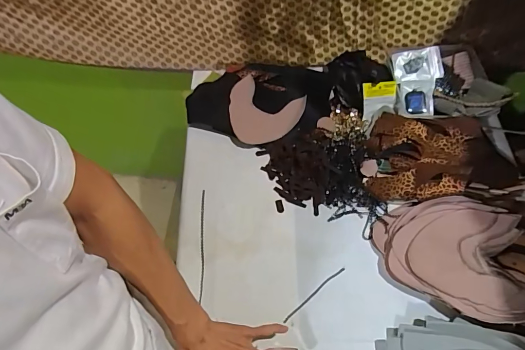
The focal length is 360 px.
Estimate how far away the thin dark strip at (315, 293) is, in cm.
63.3
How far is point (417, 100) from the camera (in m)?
0.759
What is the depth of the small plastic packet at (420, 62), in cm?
79.0
